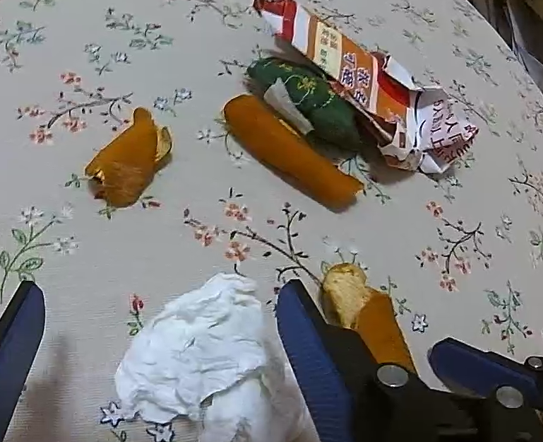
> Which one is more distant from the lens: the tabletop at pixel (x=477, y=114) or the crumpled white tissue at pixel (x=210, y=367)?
The tabletop
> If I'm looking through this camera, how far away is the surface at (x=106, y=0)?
26 cm
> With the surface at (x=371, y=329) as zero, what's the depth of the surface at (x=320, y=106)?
5 cm
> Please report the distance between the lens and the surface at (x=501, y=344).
20 cm
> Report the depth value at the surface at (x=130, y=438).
13 cm
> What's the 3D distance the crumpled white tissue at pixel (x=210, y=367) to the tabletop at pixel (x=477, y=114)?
28 cm
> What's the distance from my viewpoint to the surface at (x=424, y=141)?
24 cm
